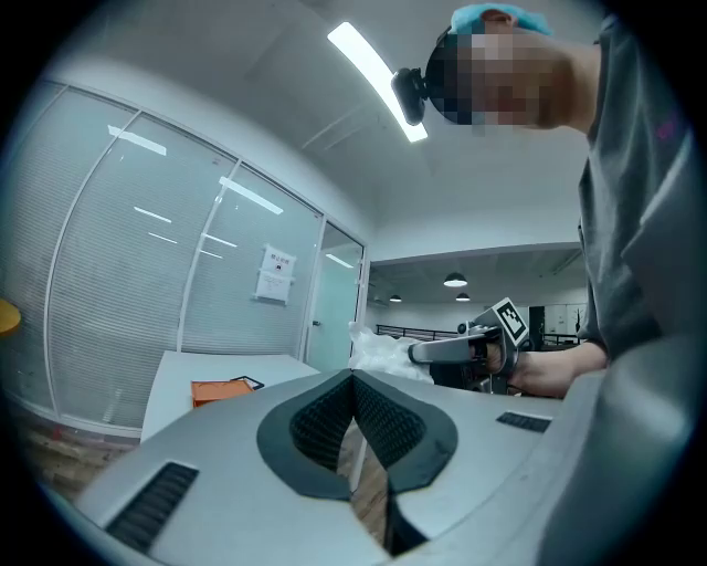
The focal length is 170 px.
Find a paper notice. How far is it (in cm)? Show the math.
Position in the image: (275, 276)
Edge pixels: (258, 270), (293, 277)
Size in the image = √((293 − 258)² + (277 − 270)²) = 36 px
True size ≈ 33.3 cm
Depth = focal length × true size / size in the image = 170 × 33.3 / 36 = 157.2 cm
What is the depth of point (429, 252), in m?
2.181
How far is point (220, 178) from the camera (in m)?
1.038
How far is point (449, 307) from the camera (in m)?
5.577
